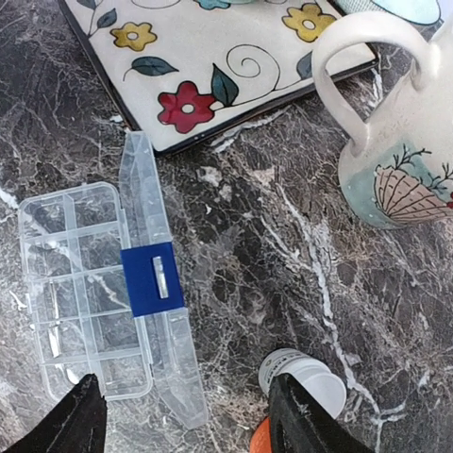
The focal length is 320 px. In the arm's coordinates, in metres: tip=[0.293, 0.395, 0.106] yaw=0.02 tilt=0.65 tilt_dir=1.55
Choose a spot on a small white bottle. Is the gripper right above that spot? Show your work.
Small white bottle: at (326, 387)
Going straight down, the gripper lands at: (185, 375)
Gap right in the picture ≈ 0.065 m
Gap up in the picture ≈ -0.014 m
Picture right, in the arm's axes = (cos(yaw), sin(yaw)) = (cos(0.02), sin(0.02)) = (1.000, 0.020)
Picture up, in the arm's axes = (-sin(yaw), cos(yaw)) = (-0.020, 1.000)
Move = gap right × picture right + gap up × picture up = 0.065 × (1.000, 0.020) + (-0.014) × (-0.020, 1.000) = (0.065, -0.013) m
Target = tip + move = (0.293, 0.395) + (0.065, -0.013) = (0.358, 0.382) m
Length of the move = √(0.065² + (-0.013)²) = 0.066 m
Lined up (within 0.02 m)? 0.066 ≥ 0.02, so no
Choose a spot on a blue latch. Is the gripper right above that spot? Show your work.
Blue latch: at (150, 264)
Going straight down, the gripper lands at: (185, 375)
Gap right in the picture ≈ -0.013 m
Gap up in the picture ≈ 0.042 m
Picture right, in the arm's axes = (cos(yaw), sin(yaw)) = (cos(0.02), sin(0.02)) = (1.000, 0.020)
Picture up, in the arm's axes = (-sin(yaw), cos(yaw)) = (-0.020, 1.000)
Move = gap right × picture right + gap up × picture up = -0.013 × (1.000, 0.020) + 0.042 × (-0.020, 1.000) = (-0.014, 0.042) m
Target = tip + move = (0.293, 0.395) + (-0.014, 0.042) = (0.279, 0.437) m
Length of the move = √((-0.014)² + 0.042²) = 0.044 m
Lined up (within 0.02 m)? 0.044 ≥ 0.02, so no
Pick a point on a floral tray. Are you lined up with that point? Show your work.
Floral tray: at (190, 68)
Going straight down, the gripper lands at: (185, 375)
Gap right in the picture ≈ 0.005 m
Gap up in the picture ≈ 0.184 m
Picture right, in the arm's axes = (cos(yaw), sin(yaw)) = (cos(0.02), sin(0.02)) = (1.000, 0.020)
Picture up, in the arm's axes = (-sin(yaw), cos(yaw)) = (-0.020, 1.000)
Move = gap right × picture right + gap up × picture up = 0.005 × (1.000, 0.020) + 0.184 × (-0.020, 1.000) = (0.001, 0.184) m
Target = tip + move = (0.293, 0.395) + (0.001, 0.184) = (0.294, 0.579) m
Length of the move = √(0.001² + 0.184²) = 0.184 m
Lined up (within 0.02 m)? 0.184 ≥ 0.02, so no
